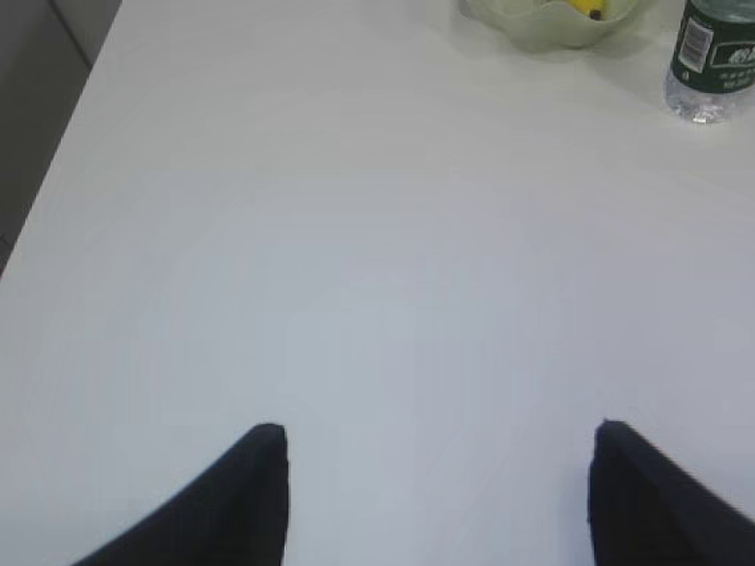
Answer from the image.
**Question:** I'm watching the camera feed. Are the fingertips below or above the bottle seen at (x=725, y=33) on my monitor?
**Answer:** The fingertips appear below the bottle seen at (x=725, y=33) in the camera image.

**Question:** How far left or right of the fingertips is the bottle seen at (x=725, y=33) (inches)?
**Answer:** 7.3 in right to line up with the bottle seen at (x=725, y=33).

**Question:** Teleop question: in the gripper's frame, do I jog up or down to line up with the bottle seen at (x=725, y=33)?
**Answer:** In gripper coordinates, pointing straight at the bottle seen at (x=725, y=33) requires the gripper to move up.

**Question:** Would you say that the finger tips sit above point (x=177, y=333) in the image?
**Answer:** No.

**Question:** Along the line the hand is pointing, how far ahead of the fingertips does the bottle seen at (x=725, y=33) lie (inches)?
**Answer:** 13.7 in in the pointing direction.

